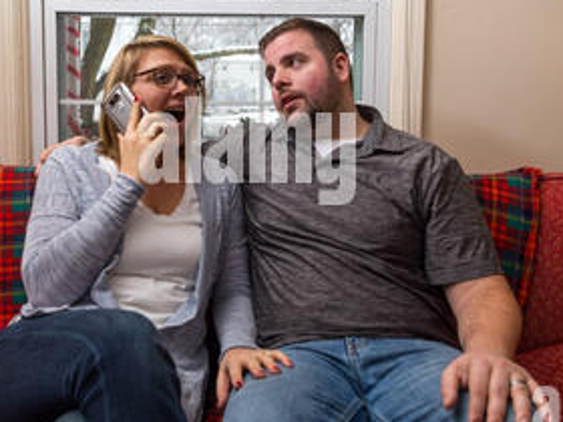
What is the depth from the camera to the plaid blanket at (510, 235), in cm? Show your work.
Edges: (479, 174), (523, 309)
Physical size across the view ≈ 27.5 cm
Size in pixels = √((523 − 479)² + (309 − 174)²) = 142 px
Focal length ≈ 570 px
Distance = focal length × physical size / size in pixels = 570 × 27.5 / 142 = 110.4 cm
